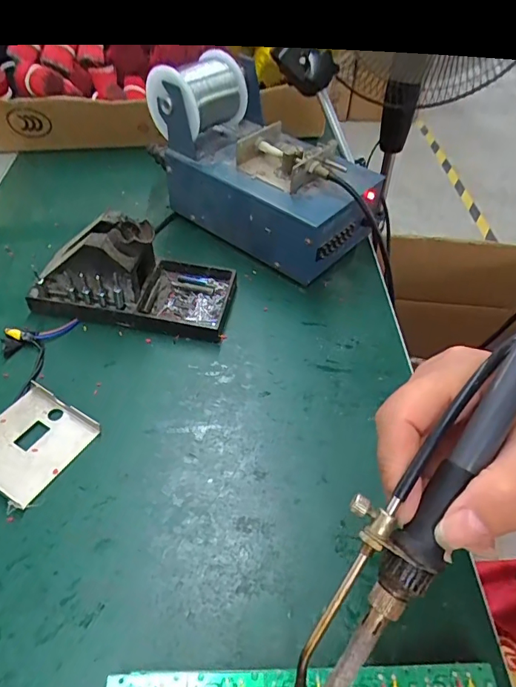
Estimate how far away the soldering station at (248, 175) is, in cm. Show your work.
Endpoints: (148, 75), (347, 253)
Physical size ≈ 25.6 cm
Size in pixels = √((347 − 148)² + (253 − 75)²) = 267 px
Focal length ≈ 470 px
Distance = focal length × physical size ÷ size in pixels = 470 × 25.6 ÷ 267 = 45.1 cm
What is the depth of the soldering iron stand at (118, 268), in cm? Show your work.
Endpoints: (46, 264), (234, 295)
Physical size ≈ 15.6 cm
Size in pixels = √((234 − 46)² + (295 − 264)²) = 191 px
Distance = focal length × physical size ÷ size in pixels = 470 × 15.6 ÷ 191 = 38.4 cm
